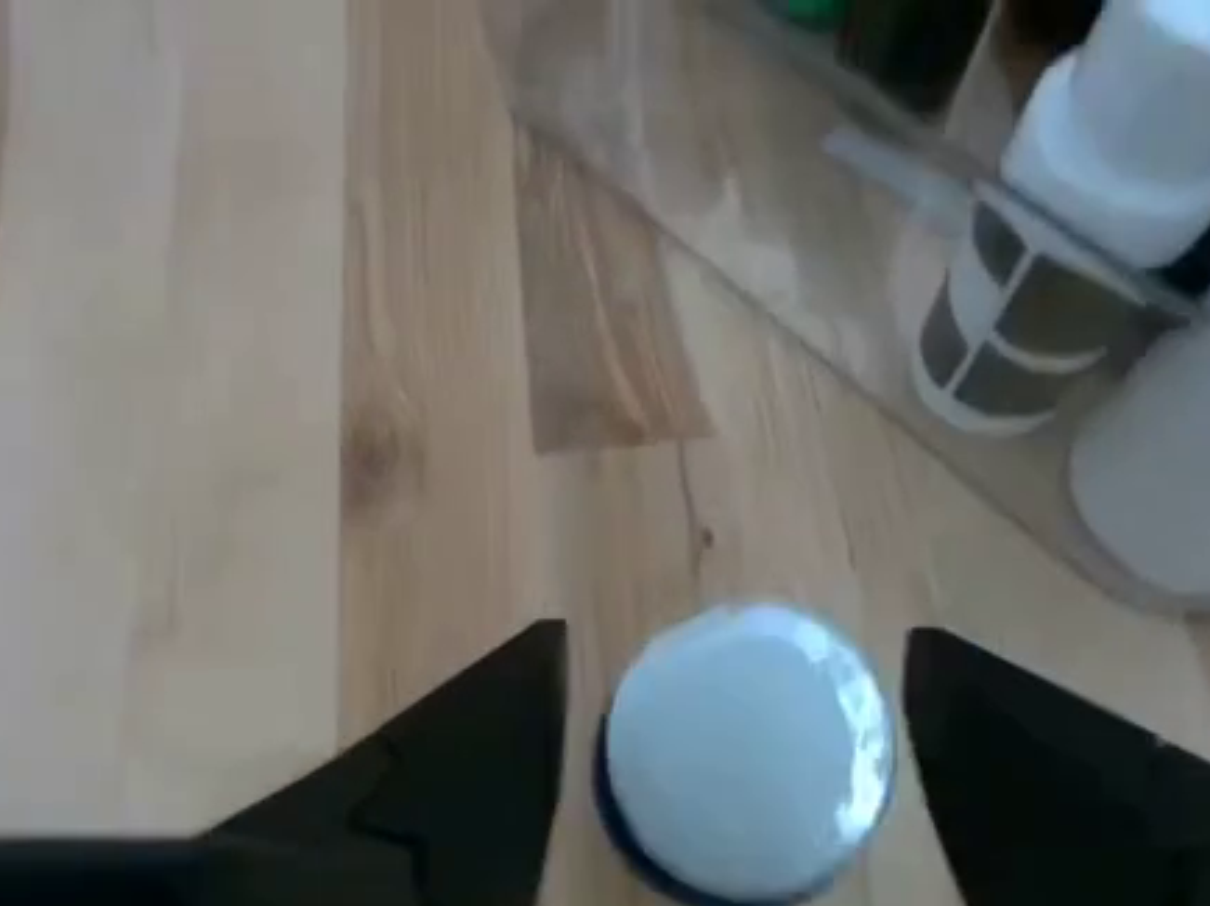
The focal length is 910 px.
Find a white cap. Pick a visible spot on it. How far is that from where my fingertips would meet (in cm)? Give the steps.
Where the fingertips would meet: pixel (745, 660), depth ≈ 10.9 cm
White cap: pixel (751, 742), depth ≈ 8.3 cm
Forward = object depth - fingertip depth = 8.3 - 10.9 = -2.6 cm
Right of the fingertips ≈ -0.2 cm
Down from the fingertips ≈ 0.3 cm
Distance = √(forward² + right² + down²) = √((-2.6)² + (-0.2)² + 0.3²) = 2.6 cm
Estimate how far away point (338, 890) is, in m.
0.05
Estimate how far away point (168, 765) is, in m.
0.18
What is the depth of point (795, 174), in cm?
23.0
